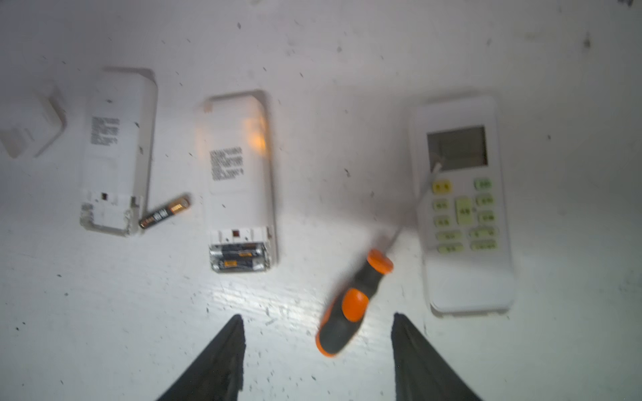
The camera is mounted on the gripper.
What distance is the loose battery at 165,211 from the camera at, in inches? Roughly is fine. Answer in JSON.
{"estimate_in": 7}
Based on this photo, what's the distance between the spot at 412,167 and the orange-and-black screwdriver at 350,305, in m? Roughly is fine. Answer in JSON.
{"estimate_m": 0.10}
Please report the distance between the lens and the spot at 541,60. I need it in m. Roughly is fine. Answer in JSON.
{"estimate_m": 0.16}
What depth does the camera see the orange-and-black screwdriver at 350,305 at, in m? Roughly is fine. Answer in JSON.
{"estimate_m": 0.15}
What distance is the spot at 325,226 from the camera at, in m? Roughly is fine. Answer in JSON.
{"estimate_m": 0.18}
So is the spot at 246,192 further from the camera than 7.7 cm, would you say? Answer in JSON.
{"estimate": true}
